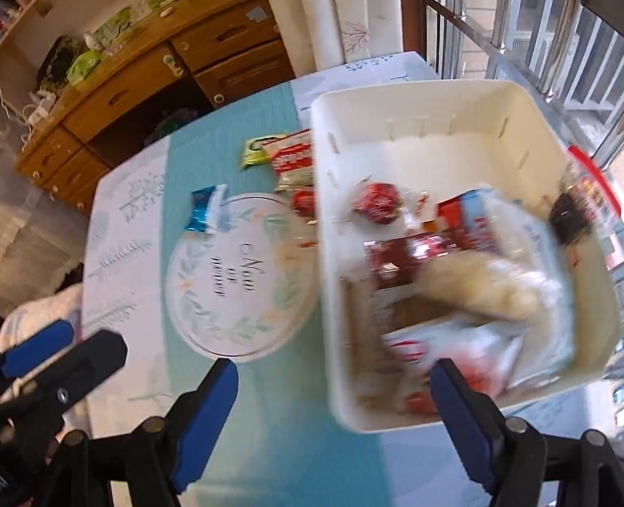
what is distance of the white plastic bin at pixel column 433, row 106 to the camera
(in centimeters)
~30.6cm

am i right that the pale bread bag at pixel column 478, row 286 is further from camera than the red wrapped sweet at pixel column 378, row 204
No

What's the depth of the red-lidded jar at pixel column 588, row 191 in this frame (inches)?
~7.0in

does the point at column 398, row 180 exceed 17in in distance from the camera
No

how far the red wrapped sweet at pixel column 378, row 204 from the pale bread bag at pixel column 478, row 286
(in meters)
~0.156m

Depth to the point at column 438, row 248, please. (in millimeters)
~219mm

